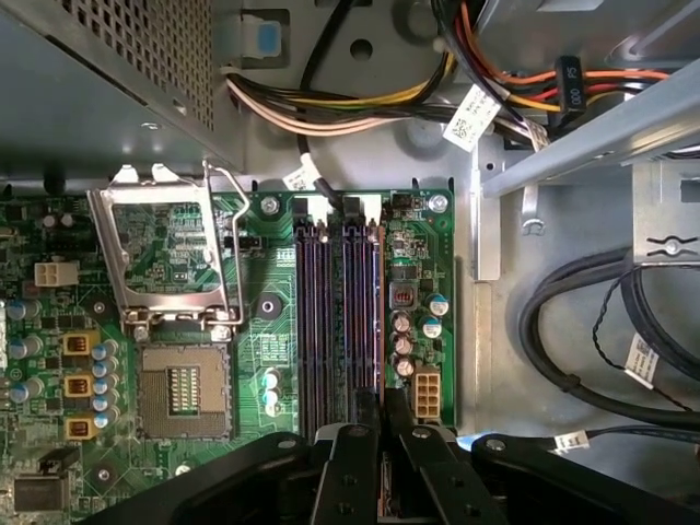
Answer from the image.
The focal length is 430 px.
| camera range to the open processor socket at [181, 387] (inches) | 7.4 |
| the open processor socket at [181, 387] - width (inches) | 1.5 |
